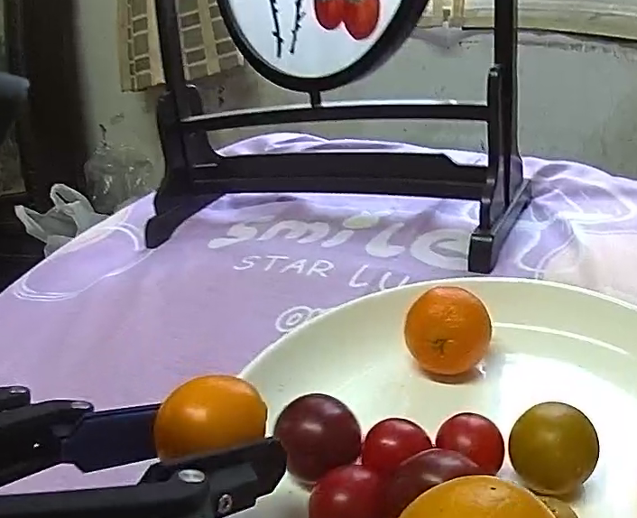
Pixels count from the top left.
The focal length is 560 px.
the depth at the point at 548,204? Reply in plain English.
From where the picture was taken, the point at 548,204 is about 47 cm away.
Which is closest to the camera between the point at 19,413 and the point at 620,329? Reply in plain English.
Of the point at 620,329 and the point at 19,413, the one nearer the lens is the point at 19,413.
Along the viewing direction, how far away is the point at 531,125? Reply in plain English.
The distance from the camera to the point at 531,125 comes out to 101 cm.
